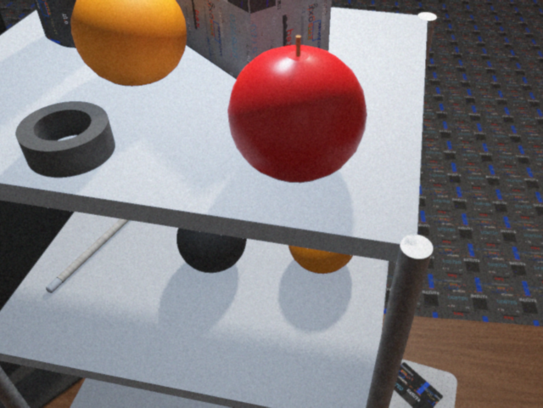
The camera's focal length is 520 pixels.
Question: Is the card at <416, 388> nearer the camera than the pen at <85, 256>, or is it the reverse?
Answer: pen

Question: How far away does the point at <373, 405> sit from the point where this was shot? I need it in cm. Number only.
Answer: 36.0

Question: Estimate the true distance between the point at <373, 405> and the card at <416, 388>. I need it in cm. Number only.
Answer: 56.3

Question: What is the depth value of the point at <468, 247>? I need it in cm. Number only.
Answer: 201.7

